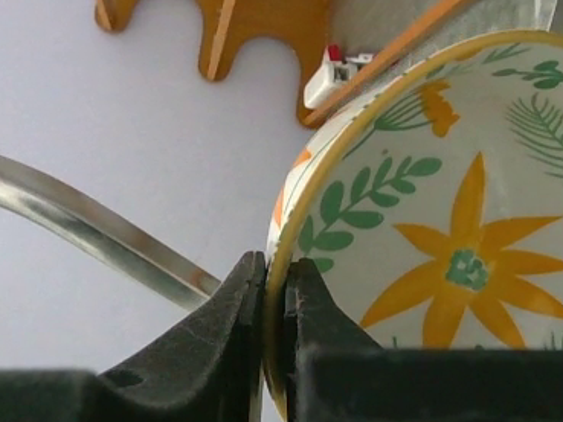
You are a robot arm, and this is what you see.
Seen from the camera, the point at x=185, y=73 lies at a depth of 78.4 centimeters.
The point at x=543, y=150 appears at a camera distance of 17.2 centimeters.
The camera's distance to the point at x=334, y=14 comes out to 77.5 centimeters.
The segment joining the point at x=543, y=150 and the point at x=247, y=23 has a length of 66.0 centimeters.
